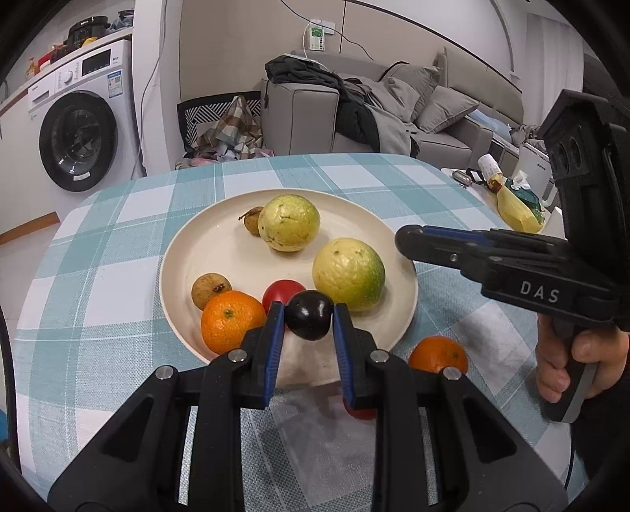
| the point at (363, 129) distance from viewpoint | 88cm. |
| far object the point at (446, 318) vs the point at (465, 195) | The point at (465, 195). |
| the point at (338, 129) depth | 88cm. |
